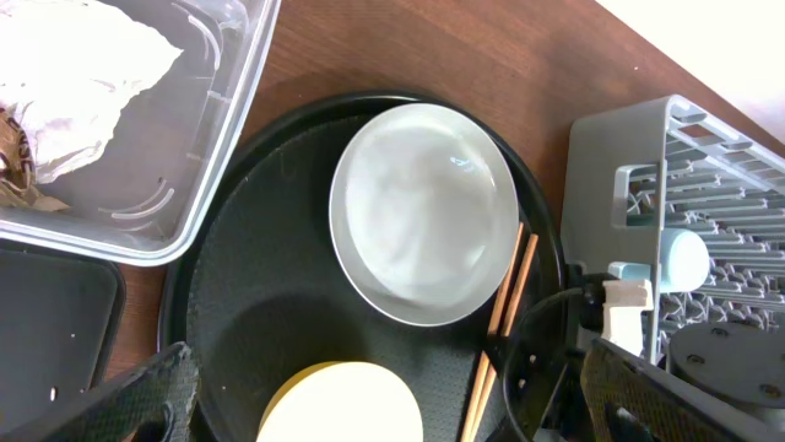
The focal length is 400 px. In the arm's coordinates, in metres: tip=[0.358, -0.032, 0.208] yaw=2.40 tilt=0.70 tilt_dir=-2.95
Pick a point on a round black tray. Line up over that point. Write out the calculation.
Round black tray: pixel (323, 120)
Going straight down, the gripper lands at: (259, 291)
Offset right in the image ≈ 0.043 m
Offset up in the image ≈ 0.131 m
Image right, in the arm's axes = (cos(yaw), sin(yaw)) = (cos(2.40), sin(2.40)) = (-0.737, 0.675)
Image up, in the arm's axes = (-sin(yaw), cos(yaw)) = (-0.675, -0.737)
Move = offset right × image right + offset up × image up = 0.043 × (-0.737, 0.675) + 0.131 × (-0.675, -0.737) = (-0.120, -0.068) m
Goal = tip + move = (0.358, -0.032) + (-0.120, -0.068) = (0.238, -0.100) m
Distance to move = √((-0.120)² + (-0.068)²) = 0.138 m
Lined up before moving (within 0.02 m)? 0.138 ≥ 0.02, so no
